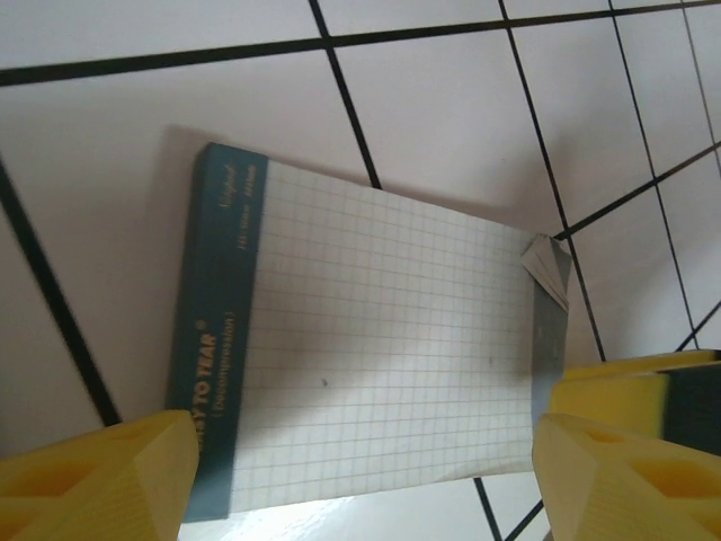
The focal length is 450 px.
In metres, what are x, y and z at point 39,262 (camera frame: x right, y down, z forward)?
(-0.073, -0.003, 0.102)

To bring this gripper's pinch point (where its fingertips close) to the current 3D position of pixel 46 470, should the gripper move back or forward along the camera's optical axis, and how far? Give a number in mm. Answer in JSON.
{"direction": "back", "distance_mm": 23}

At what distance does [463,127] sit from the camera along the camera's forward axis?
0.18 m

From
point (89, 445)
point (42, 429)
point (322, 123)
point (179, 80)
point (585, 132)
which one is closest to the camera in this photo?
point (89, 445)

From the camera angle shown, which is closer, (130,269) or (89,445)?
(89,445)

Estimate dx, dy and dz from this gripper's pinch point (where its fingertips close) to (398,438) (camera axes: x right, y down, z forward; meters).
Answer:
(0.011, 0.017, 0.044)

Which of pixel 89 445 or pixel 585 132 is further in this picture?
pixel 585 132

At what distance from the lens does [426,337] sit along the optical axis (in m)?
0.15

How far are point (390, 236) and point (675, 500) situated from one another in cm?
9.9

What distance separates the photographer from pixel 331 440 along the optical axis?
0.410ft

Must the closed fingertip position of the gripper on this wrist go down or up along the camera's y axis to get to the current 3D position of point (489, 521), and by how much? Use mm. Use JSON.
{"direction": "down", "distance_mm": 63}

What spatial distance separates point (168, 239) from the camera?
117 millimetres

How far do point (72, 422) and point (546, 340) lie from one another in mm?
161

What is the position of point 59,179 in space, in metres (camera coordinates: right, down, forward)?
(-0.071, -0.022, 0.105)

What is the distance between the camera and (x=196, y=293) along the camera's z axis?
10.7 centimetres

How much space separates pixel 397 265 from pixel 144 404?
0.267 feet

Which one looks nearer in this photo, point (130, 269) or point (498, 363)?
point (130, 269)

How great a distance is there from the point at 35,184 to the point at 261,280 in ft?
0.18

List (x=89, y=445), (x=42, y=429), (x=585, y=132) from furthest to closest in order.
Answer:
(x=585, y=132) > (x=42, y=429) > (x=89, y=445)

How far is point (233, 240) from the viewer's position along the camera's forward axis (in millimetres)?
114

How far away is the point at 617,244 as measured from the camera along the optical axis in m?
0.24

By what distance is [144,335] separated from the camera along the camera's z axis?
11.2 cm

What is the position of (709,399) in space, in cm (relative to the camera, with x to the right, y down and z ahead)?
(9.0, 3.3, 11.3)

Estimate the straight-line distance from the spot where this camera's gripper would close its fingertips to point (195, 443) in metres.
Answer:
0.04

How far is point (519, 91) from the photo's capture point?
201mm

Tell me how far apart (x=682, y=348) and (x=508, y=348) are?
17.7 centimetres

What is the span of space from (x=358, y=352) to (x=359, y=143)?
0.07 metres
